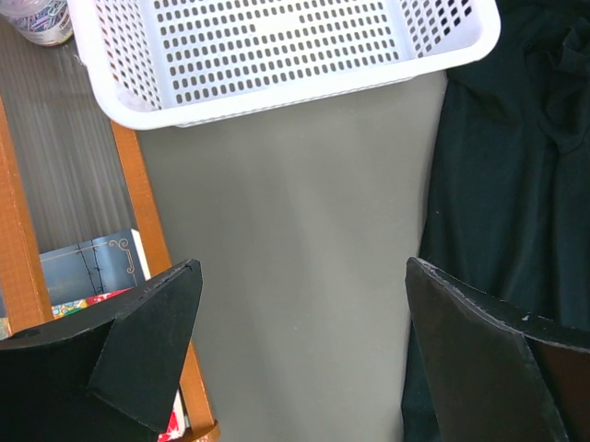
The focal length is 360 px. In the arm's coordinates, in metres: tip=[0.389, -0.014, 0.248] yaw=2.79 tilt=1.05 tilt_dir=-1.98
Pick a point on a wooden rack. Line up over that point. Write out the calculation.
Wooden rack: at (152, 231)
Spot straight below the gripper: (285, 278)
Gap right in the picture ≈ -0.129 m
Gap up in the picture ≈ 0.045 m
Picture right, in the arm's axes = (cos(yaw), sin(yaw)) = (cos(2.79), sin(2.79)) = (-0.939, 0.344)
Picture up, in the arm's axes = (-sin(yaw), cos(yaw)) = (-0.344, -0.939)
Move = gap right * picture right + gap up * picture up = -0.129 * (-0.939, 0.344) + 0.045 * (-0.344, -0.939) = (0.106, -0.087) m
Goal = tip + move = (0.389, -0.014) + (0.106, -0.087) = (0.495, -0.101) m
Distance to move = sqrt(0.106^2 + (-0.087)^2) = 0.137 m
Already lined up (within 0.02 m)? 0.137 >= 0.02, so no
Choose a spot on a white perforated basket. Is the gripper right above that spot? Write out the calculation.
White perforated basket: at (277, 55)
Spot straight below the gripper: (285, 278)
Gap right in the picture ≈ -0.010 m
Gap up in the picture ≈ 0.245 m
Picture right, in the arm's axes = (cos(yaw), sin(yaw)) = (cos(2.79), sin(2.79)) = (-0.939, 0.344)
Picture up, in the arm's axes = (-sin(yaw), cos(yaw)) = (-0.344, -0.939)
Move = gap right * picture right + gap up * picture up = -0.010 * (-0.939, 0.344) + 0.245 * (-0.344, -0.939) = (-0.075, -0.233) m
Goal = tip + move = (0.389, -0.014) + (-0.075, -0.233) = (0.314, -0.247) m
Distance to move = sqrt((-0.075)^2 + (-0.233)^2) = 0.245 m
Lined up (within 0.02 m)? 0.245 >= 0.02, so no
